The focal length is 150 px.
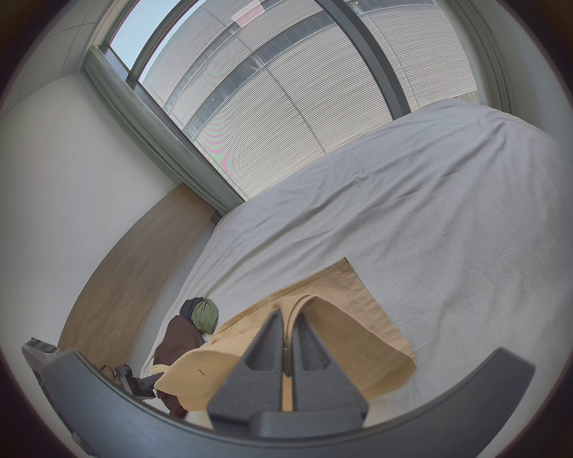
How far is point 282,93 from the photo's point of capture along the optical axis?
0.796m

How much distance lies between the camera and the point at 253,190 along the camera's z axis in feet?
4.174

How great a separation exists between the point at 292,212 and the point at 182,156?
1.003 metres

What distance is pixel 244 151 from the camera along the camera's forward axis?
107.3cm

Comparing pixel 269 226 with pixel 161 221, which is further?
pixel 161 221

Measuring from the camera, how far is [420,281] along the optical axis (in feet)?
0.633

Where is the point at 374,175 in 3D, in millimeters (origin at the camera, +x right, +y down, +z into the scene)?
(290, -176, 452)

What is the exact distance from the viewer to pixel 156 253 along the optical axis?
81.6cm

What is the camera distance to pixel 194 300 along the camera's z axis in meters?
0.518

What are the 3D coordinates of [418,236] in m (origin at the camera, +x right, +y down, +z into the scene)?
(0.255, 0.014, 0.240)

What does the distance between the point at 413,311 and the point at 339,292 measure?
0.135 meters

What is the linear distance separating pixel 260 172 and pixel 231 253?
0.737m

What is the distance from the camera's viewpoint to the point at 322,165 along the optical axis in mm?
787

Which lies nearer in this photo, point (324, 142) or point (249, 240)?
point (249, 240)

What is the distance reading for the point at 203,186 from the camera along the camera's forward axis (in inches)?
45.25

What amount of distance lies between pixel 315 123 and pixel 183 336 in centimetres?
129.8

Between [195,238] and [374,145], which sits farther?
[195,238]

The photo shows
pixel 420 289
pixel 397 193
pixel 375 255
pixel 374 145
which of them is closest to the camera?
pixel 420 289

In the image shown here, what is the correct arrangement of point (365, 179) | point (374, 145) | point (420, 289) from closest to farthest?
point (420, 289), point (365, 179), point (374, 145)

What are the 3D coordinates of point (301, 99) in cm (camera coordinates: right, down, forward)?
(9.9, -83.0, 81.2)

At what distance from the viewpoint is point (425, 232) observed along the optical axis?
235mm

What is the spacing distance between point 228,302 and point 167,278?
67.7 centimetres

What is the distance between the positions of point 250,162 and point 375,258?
3.675 ft
